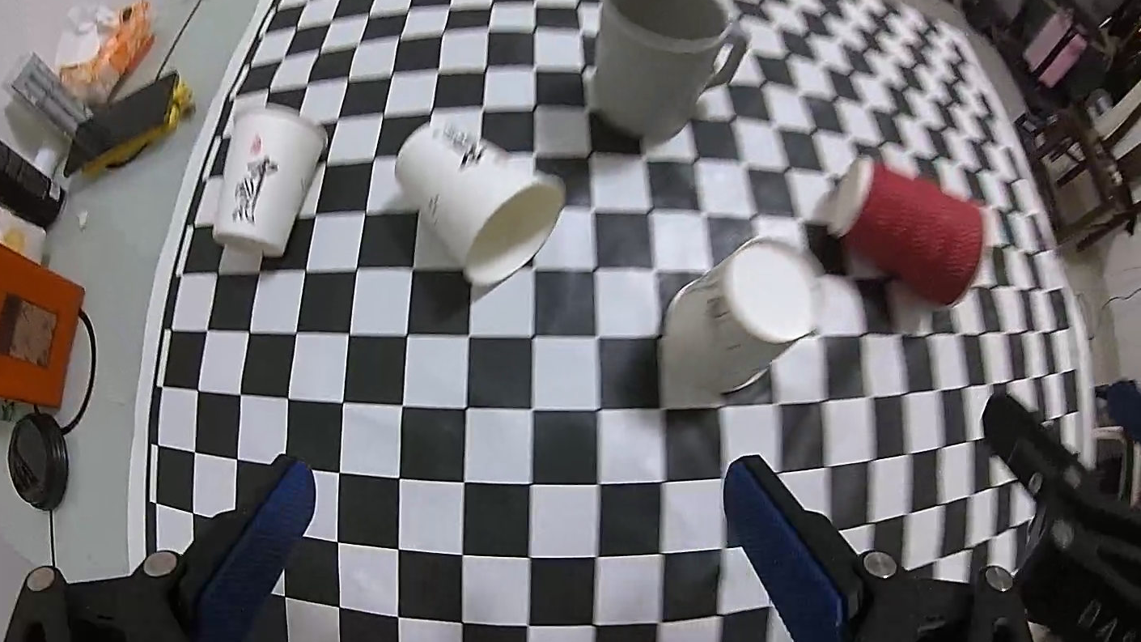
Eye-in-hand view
After rotating the photo 90 degrees clockwise, is the grey mug higher or lower than the white paper cup at pixel (493, 210)?
Answer: Lower.
If one person said the grey mug is left of the white paper cup at pixel (493, 210) and another said the white paper cup at pixel (493, 210) is left of the grey mug, which claim would be right, the first claim or the second claim?
Answer: The second claim.
